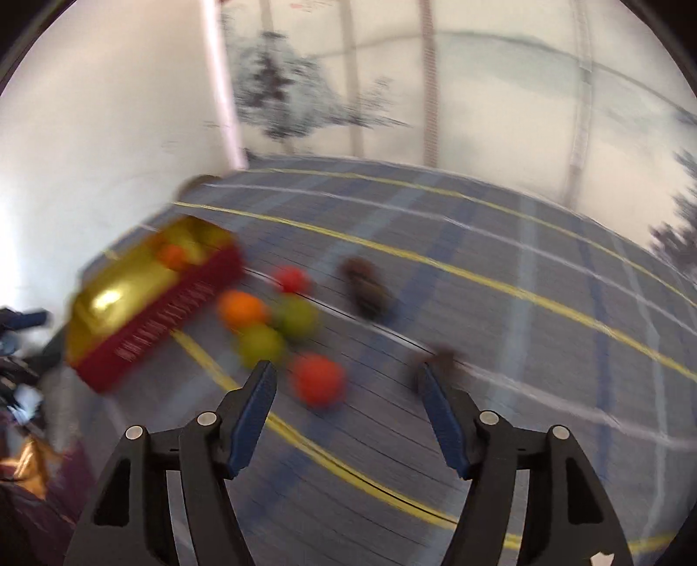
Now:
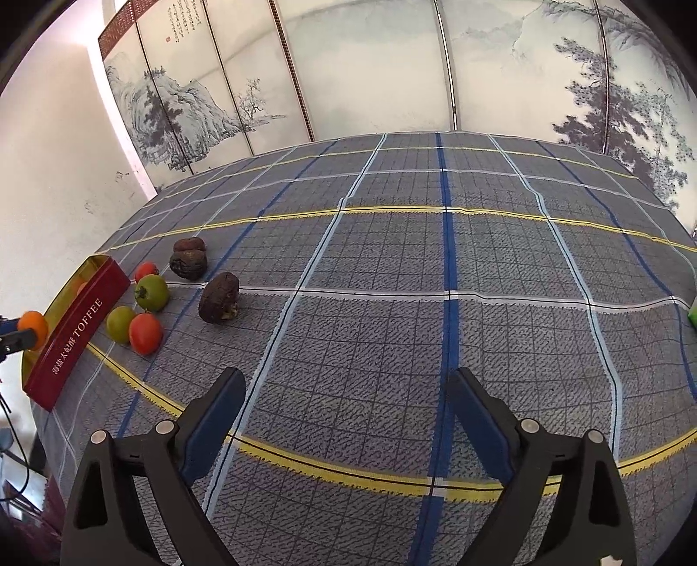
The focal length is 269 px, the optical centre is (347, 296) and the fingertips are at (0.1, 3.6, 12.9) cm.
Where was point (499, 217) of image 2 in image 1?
[633, 349]
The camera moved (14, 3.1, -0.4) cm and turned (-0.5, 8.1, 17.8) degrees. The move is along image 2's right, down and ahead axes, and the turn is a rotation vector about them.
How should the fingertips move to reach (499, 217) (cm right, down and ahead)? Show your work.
Match in image 1: (633, 349)
Lens distortion: too large to triangulate
Estimated depth: about 20.6 cm
Right of the camera: about 13.7 cm
Down from the camera: about -7.1 cm
From the fingertips = (right, down, depth) - fingertips = (13.7, -7.1, 20.6) - (0.1, 3.6, 12.9) = (13.6, -10.7, 7.7) cm
If I closed now, would that point be between the fingertips? no
